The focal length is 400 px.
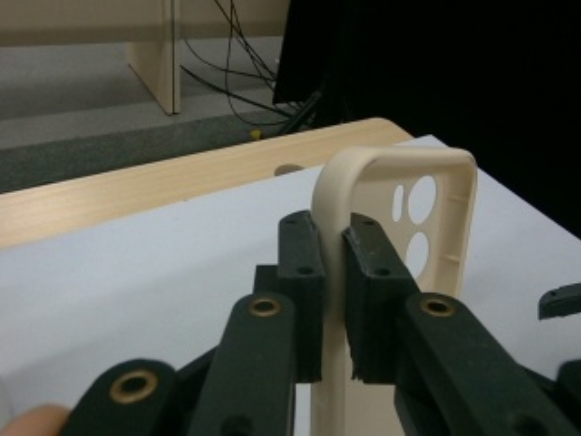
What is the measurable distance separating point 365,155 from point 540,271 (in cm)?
39.7

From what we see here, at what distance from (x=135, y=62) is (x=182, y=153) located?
0.740 m

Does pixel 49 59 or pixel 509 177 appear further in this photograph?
pixel 49 59

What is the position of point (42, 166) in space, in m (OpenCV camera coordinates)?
(-0.873, -0.182, 1.388)

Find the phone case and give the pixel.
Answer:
[400, 195]

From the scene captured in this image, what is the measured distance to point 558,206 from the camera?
0.945 m

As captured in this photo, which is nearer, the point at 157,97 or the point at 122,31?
the point at 122,31

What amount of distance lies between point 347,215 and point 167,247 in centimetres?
28.4

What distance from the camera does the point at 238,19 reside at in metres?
1.632

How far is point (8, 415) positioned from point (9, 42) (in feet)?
5.020

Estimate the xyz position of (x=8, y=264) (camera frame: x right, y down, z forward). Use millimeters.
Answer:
(-226, 37, 314)

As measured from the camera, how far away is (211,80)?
2.060 m

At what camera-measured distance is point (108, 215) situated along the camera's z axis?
15.80 inches

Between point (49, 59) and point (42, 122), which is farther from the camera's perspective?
point (49, 59)

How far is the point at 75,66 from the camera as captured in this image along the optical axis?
1.949 meters

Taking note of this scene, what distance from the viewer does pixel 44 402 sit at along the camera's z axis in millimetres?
247

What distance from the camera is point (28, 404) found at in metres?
0.245

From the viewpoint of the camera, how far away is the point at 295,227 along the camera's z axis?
4.06 inches
